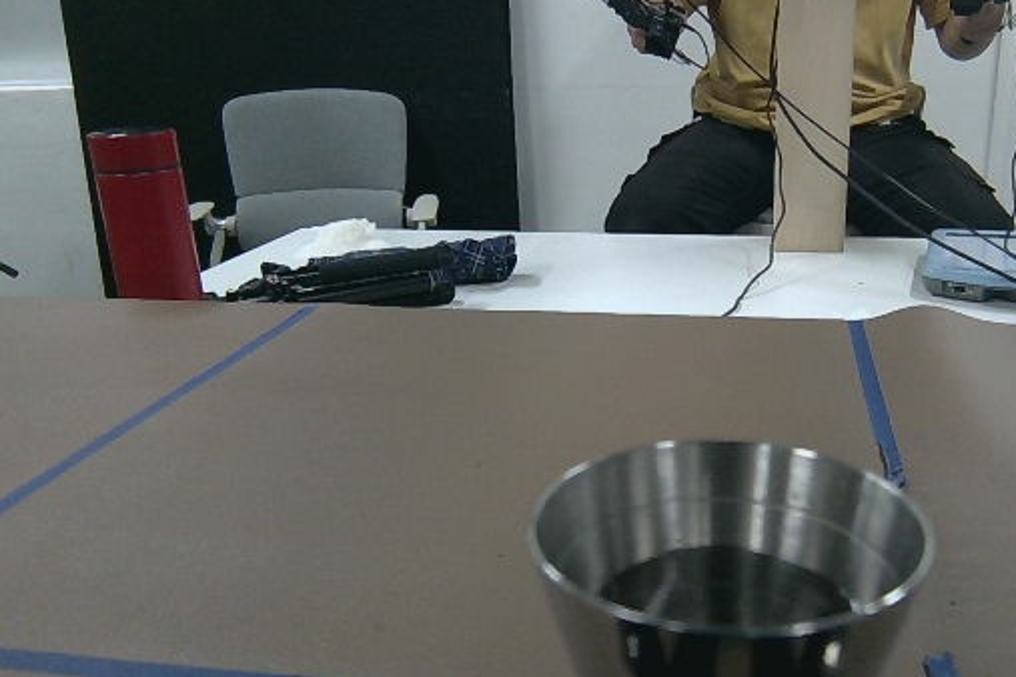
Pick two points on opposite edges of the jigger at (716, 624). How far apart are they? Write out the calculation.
Actual size ≈ 7.0 cm
Edge pixels: (560, 624), (898, 624)
Size in the image = 898 - 560 = 338 px
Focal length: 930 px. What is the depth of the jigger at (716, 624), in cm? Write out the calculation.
Distance = focal length * actual size / size in the image = 930 * 7.0 / 338 = 19.3 cm
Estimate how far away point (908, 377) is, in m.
0.552
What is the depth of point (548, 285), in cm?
111.3
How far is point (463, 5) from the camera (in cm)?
225.4
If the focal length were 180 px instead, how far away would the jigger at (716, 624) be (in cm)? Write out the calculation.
Distance = focal length * actual size / size in the image = 180 * 7.0 / 338 = 3.7 cm
